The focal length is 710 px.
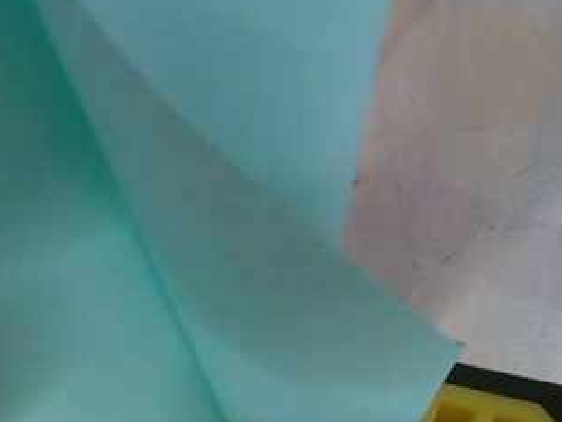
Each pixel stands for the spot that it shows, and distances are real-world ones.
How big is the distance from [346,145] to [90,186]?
6.3cm

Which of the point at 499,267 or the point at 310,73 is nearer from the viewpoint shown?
the point at 310,73

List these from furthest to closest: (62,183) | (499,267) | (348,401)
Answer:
(499,267) → (348,401) → (62,183)

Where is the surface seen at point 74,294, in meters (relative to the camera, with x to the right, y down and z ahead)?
(-0.030, 0.012, 0.102)

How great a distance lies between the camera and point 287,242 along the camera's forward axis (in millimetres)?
100

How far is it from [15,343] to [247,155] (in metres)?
0.049

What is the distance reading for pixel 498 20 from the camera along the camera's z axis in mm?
179

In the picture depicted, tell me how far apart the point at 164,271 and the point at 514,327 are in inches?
8.61

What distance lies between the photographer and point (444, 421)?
14.6cm

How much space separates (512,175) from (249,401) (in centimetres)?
13.5

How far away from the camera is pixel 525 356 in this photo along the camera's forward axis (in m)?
0.321

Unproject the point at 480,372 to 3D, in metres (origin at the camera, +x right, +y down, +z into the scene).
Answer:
(0.042, 0.034, 0.151)

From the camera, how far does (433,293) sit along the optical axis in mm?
210

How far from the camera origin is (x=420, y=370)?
4.40 inches

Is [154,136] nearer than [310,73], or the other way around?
[154,136]

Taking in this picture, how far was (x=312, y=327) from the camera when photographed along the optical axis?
4.23 inches

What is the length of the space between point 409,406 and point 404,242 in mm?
71

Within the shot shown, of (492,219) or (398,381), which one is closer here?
(398,381)

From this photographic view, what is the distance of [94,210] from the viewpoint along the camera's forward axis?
0.326ft

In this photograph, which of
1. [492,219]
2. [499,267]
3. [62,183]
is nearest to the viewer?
[62,183]

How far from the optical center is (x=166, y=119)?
9.8 centimetres

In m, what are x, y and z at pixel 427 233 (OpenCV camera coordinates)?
(0.039, 0.006, 0.191)

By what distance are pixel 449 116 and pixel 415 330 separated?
0.275 feet
